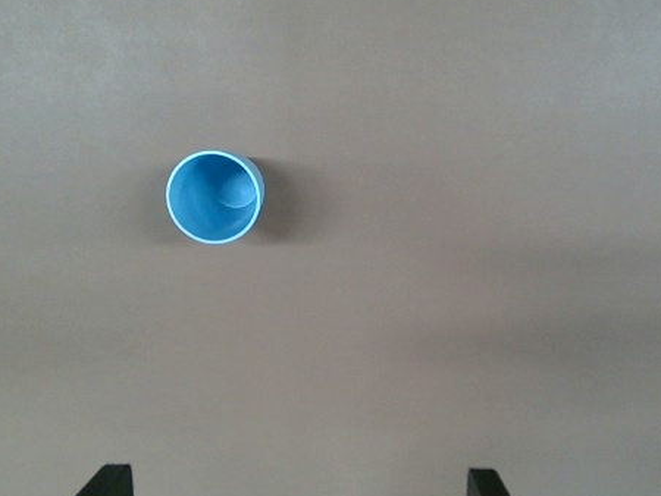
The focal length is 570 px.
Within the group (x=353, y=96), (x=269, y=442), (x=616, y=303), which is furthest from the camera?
(x=269, y=442)

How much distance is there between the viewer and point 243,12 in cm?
54.8

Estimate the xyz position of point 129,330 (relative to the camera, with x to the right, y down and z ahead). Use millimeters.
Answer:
(-218, 91, 617)

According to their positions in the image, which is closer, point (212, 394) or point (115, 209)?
point (115, 209)

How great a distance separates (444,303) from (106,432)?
409 mm

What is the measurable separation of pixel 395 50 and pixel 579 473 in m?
0.515

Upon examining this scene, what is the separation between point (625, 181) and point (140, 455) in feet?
1.999

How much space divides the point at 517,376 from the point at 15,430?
573 mm

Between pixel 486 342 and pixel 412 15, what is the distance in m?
0.343

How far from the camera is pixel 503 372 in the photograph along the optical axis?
61.8 centimetres

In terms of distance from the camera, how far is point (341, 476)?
0.649 metres

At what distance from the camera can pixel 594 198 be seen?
1.892 ft

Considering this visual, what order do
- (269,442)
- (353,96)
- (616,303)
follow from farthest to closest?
(269,442) → (616,303) → (353,96)

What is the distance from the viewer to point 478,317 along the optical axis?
0.606 m

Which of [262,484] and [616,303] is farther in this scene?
[262,484]

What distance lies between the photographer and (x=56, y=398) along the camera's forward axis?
63.5cm

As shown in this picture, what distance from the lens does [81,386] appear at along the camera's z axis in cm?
63.2

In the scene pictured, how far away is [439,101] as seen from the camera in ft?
1.841

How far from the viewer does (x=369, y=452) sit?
2.108 ft

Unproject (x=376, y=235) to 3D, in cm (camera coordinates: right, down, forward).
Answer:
(4.8, -1.2, 59.0)

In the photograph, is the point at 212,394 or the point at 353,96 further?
the point at 212,394

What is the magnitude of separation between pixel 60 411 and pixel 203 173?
0.325 m

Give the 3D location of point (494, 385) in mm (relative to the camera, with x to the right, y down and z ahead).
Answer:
(182, 153, 622)
